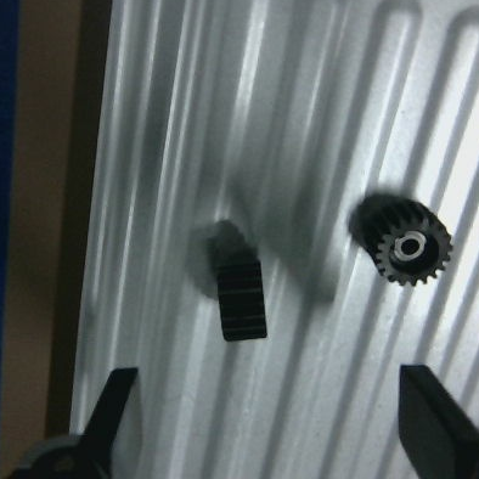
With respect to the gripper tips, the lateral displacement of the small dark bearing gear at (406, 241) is 3.7 centimeters right.
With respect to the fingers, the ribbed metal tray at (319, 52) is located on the right.
